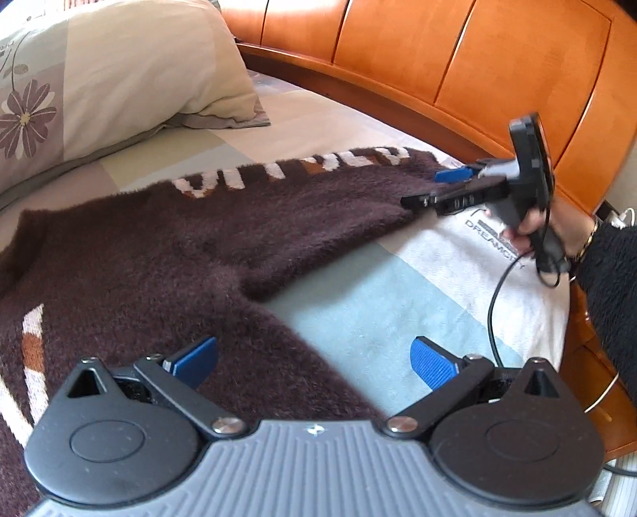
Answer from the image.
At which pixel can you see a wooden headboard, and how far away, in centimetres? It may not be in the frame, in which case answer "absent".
(438, 60), 42 cm
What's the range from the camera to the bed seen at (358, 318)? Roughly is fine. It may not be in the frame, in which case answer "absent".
It's about 24 cm away.
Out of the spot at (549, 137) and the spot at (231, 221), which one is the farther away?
I'd go with the spot at (549, 137).
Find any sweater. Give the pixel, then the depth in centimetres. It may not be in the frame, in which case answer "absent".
(139, 255), 22 cm
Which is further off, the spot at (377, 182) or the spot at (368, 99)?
The spot at (368, 99) is more distant.
